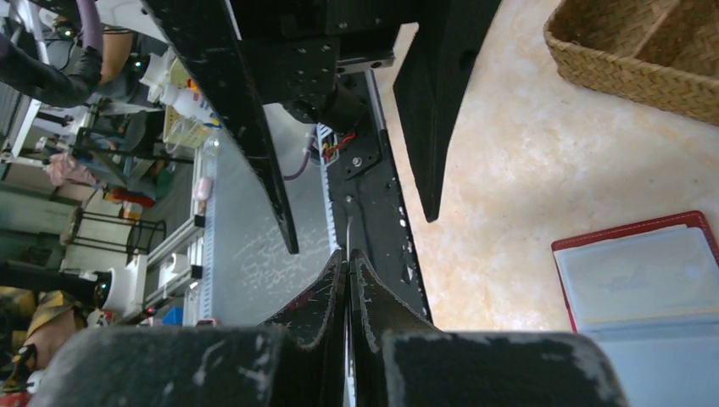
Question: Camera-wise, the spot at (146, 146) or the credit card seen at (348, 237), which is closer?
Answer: the credit card seen at (348, 237)

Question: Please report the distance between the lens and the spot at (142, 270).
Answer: 0.933 meters

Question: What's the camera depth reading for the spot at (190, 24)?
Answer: 0.103 meters

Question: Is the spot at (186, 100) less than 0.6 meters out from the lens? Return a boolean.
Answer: false

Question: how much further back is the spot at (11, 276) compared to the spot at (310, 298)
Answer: 0.686 meters

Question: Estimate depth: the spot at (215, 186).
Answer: 0.842 meters

